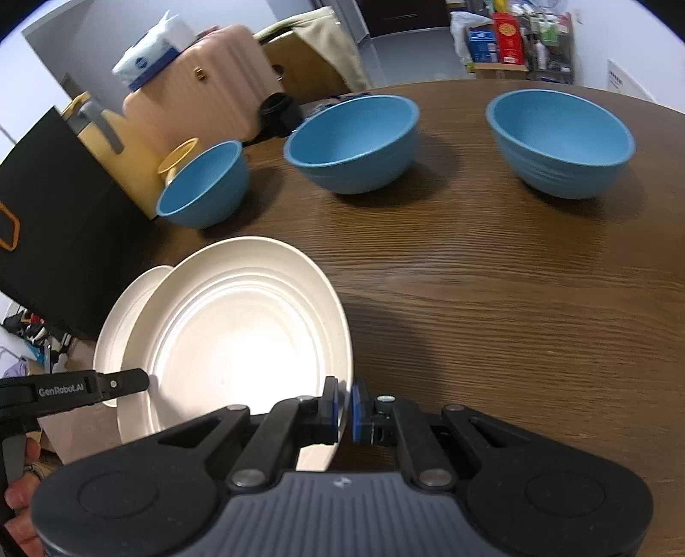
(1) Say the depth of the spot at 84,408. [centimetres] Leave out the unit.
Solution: 35.0
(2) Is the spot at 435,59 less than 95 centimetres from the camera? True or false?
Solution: False
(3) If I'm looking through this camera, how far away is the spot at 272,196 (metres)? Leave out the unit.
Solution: 0.411
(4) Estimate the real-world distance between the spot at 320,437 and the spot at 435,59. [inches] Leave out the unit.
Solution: 133.2
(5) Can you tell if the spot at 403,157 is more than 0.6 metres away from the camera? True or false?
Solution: False
